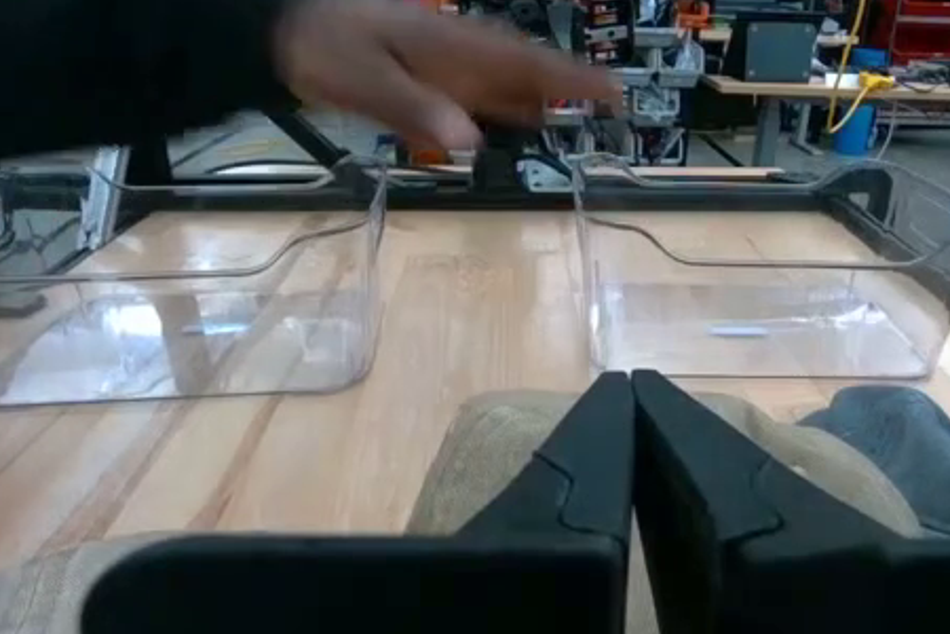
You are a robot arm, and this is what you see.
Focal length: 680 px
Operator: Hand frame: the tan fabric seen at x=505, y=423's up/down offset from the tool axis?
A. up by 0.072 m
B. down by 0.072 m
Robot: B
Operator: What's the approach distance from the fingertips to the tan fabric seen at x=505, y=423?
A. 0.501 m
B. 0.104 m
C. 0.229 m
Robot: B
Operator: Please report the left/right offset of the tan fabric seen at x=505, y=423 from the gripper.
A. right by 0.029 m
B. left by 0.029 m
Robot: B
